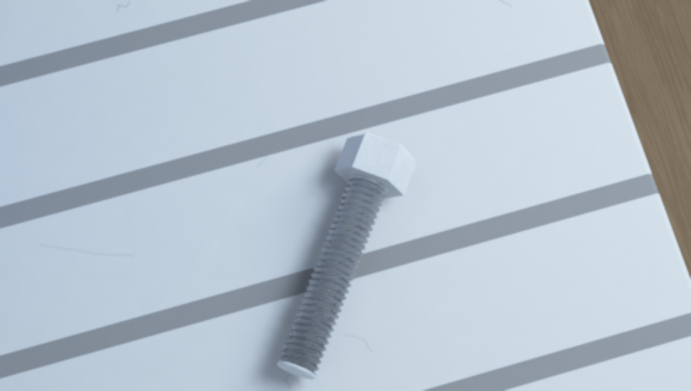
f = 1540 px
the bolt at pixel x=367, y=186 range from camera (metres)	0.59
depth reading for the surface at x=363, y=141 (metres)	0.59
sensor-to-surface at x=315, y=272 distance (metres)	0.58
